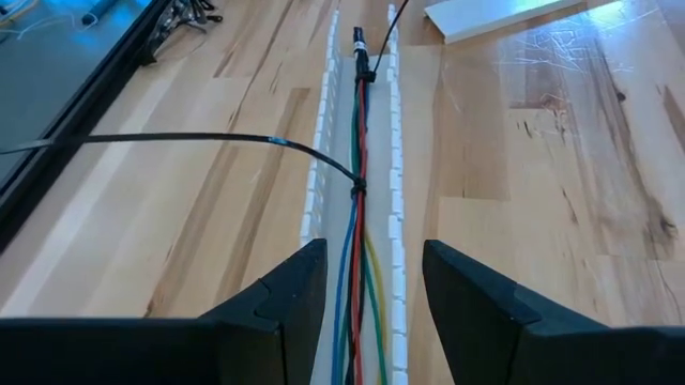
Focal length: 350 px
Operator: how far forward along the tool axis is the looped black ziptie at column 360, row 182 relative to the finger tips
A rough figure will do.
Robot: roughly 0.14 meters
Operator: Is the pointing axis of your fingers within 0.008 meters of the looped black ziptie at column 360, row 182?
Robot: no
